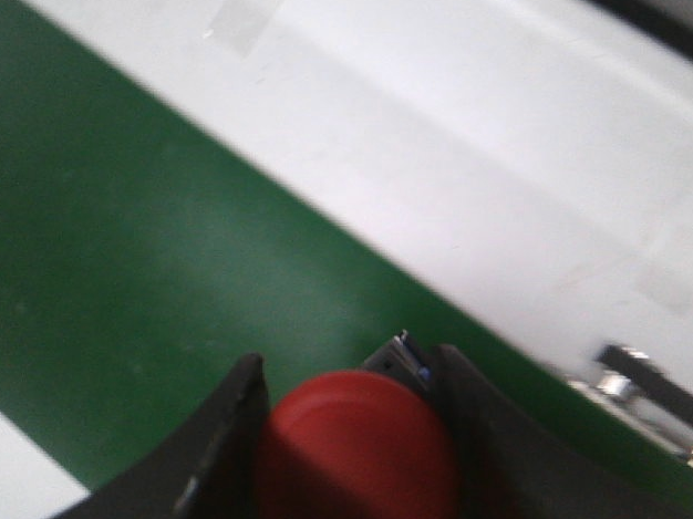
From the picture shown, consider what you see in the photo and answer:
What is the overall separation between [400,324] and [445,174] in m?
0.105

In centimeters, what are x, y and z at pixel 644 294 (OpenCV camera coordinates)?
(14.7, 1.7, 27.2)

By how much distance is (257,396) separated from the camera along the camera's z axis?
0.099 meters

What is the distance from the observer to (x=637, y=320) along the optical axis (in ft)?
0.890

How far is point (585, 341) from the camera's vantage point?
0.896 feet

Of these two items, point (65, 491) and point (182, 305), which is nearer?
point (182, 305)

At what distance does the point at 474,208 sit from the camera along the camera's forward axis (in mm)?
285

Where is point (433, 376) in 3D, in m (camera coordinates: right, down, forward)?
(0.017, 0.023, 0.108)

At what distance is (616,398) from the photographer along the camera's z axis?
0.730 ft

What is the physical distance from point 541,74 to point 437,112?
5.6cm

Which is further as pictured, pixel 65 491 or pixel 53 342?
pixel 65 491

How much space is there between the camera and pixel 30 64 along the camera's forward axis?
9.79 inches

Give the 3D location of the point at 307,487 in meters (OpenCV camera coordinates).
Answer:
(-0.006, 0.036, 0.087)

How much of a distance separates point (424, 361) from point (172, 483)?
62 millimetres

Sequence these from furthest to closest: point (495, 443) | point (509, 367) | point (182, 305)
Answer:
point (182, 305), point (509, 367), point (495, 443)

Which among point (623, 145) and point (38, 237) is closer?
point (38, 237)

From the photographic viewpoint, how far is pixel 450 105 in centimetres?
29.0

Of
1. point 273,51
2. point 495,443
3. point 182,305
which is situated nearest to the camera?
point 495,443

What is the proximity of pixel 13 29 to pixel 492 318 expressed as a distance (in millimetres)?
267

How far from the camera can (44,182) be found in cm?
24.4

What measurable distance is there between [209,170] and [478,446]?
0.181 m

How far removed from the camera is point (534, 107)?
0.285 m

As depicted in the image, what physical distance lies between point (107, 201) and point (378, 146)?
0.138 m
